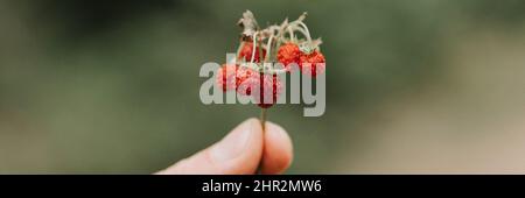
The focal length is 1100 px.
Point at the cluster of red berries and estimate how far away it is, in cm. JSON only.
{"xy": [259, 55], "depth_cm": 37.9}
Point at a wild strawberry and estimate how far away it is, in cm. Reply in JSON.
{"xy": [267, 90], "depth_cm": 37.9}
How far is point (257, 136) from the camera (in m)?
0.419
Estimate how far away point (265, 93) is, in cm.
37.9
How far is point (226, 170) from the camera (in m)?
0.425
